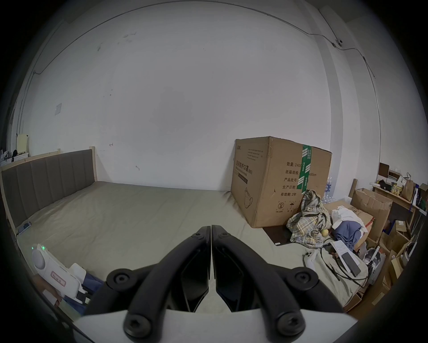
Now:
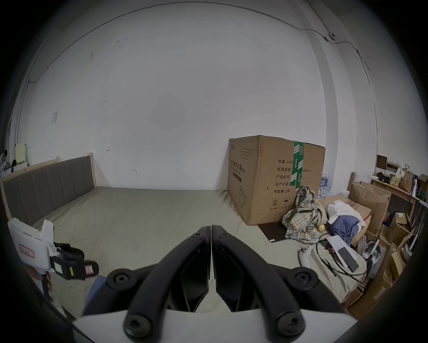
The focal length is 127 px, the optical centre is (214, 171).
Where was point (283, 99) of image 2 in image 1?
[290, 103]
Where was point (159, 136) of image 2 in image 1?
[164, 133]
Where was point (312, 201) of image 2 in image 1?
[318, 206]
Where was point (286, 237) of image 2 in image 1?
[291, 241]
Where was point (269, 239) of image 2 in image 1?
[274, 242]
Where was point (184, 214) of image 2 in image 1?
[188, 214]
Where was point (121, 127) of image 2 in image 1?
[125, 122]
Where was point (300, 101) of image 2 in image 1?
[307, 106]
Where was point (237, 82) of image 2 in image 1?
[245, 83]
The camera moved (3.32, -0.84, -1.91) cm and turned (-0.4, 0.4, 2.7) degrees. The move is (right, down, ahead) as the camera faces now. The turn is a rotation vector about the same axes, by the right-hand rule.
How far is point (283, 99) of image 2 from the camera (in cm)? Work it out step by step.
Match in image 1: (290, 103)
Lens distortion: too large to triangulate
Estimated depth ~ 110.6 cm
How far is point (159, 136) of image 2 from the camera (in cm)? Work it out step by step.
Match in image 1: (164, 133)
Lens distortion: too large to triangulate
Estimated depth ~ 107.1 cm
